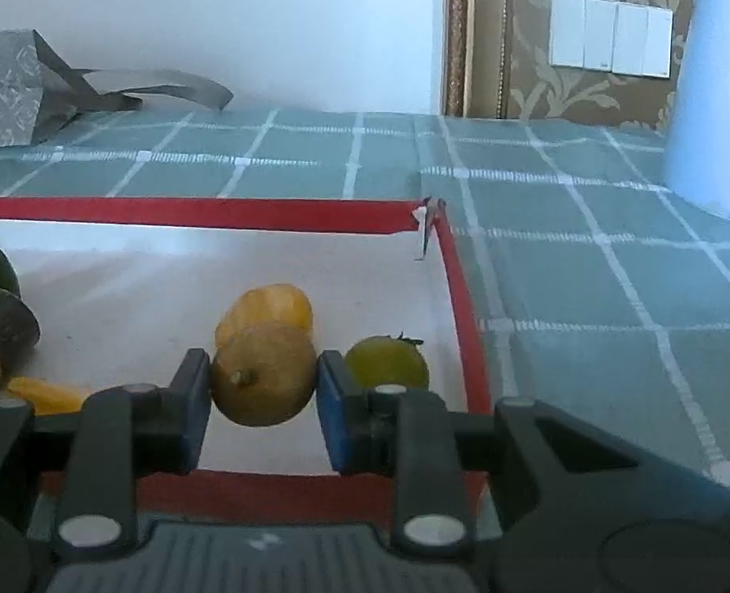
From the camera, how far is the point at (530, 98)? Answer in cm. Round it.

68 cm

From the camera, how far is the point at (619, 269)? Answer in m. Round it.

0.35 m

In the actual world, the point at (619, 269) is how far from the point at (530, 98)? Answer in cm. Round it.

40 cm

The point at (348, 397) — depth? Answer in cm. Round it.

11 cm

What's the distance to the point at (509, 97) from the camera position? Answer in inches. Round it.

27 in

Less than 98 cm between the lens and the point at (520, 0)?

Yes

